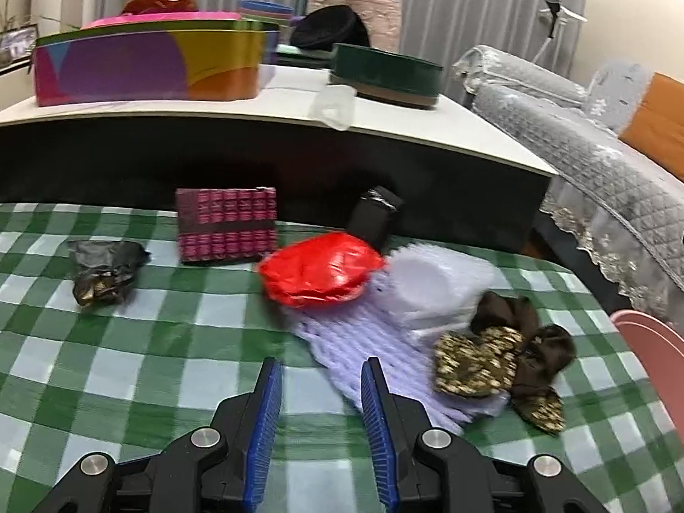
From this vantage point, how far off is the green bowl, in cm?
=> 36.9 cm
Could you figure out which of the pink patterned box @ <226, 225> and the green checked cloth is farther away?
=> the pink patterned box
Please tell me whether the low white table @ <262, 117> or the red wrapper @ <319, 271> is farther from the camera.
=> the low white table
what is distance between the pink patterned box @ <226, 225> and the dark crumpled wrapper @ <102, 271>
Report lengths in cm.
=> 9.8 cm
Set the gripper width for the pink patterned box @ <226, 225>: how wide is it, in cm?
=> 7.6 cm
Find which of the dark crumpled wrapper @ <102, 271> and the colourful box @ <148, 61> lies farther from the camera.
=> the colourful box
